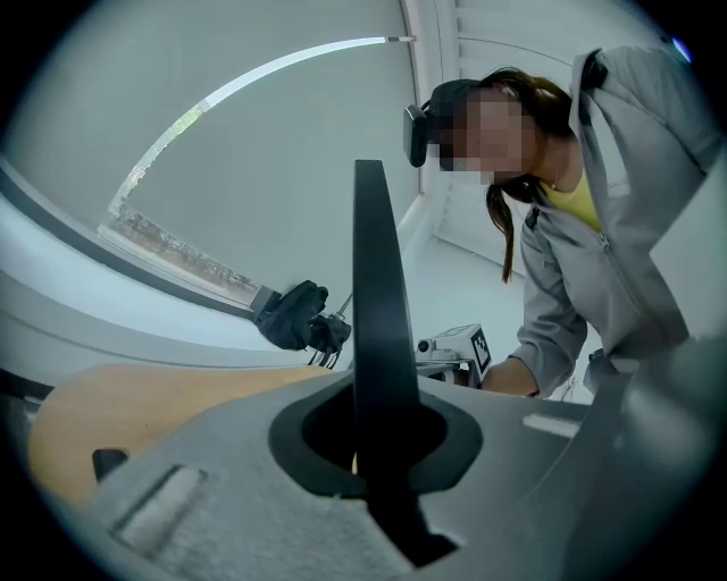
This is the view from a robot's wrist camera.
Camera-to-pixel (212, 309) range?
Around 0.63 m
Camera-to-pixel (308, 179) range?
Around 0.73 m
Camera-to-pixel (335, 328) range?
Around 1.21 m
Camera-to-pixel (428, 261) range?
Around 2.89 m
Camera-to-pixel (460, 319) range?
Around 2.54 m
